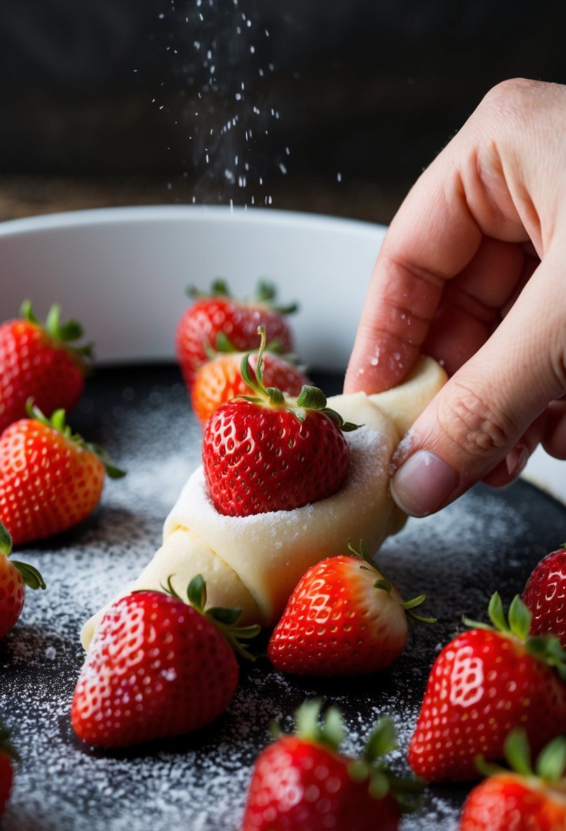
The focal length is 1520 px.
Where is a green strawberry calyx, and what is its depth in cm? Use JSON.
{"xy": [369, 756], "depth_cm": 29.4}
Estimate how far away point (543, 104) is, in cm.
36.4
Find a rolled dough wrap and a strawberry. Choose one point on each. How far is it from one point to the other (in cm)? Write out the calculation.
Rolled dough wrap: at (295, 534), depth ≈ 36.0 cm
Strawberry: at (157, 668), depth ≈ 32.0 cm
Gap in the image plane ≈ 3.9 cm
Depth gap = 36.0 - 32.0 = 4.0 cm
Straight-line distance = √(gap in the image plane² + depth gap²) = √(3.9² + 4.0²) = 5.6 cm
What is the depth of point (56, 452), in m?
0.407
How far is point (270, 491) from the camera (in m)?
0.358
